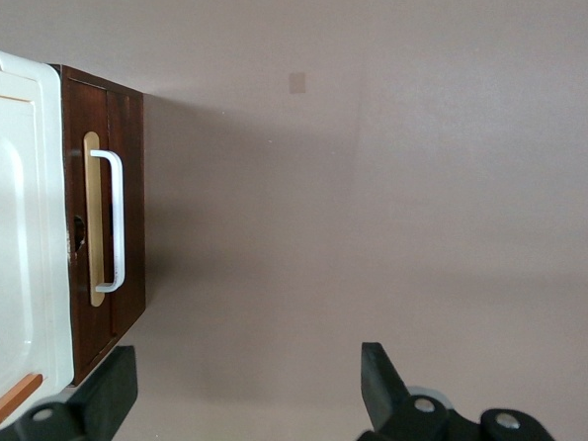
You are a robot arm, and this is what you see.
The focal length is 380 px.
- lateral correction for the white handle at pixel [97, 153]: left
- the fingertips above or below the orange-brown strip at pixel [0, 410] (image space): above
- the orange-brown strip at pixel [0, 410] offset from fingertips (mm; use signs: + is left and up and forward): [212, -137, 131]
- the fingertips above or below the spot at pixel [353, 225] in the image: below
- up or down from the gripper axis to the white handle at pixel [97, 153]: up
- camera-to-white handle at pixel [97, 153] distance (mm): 434
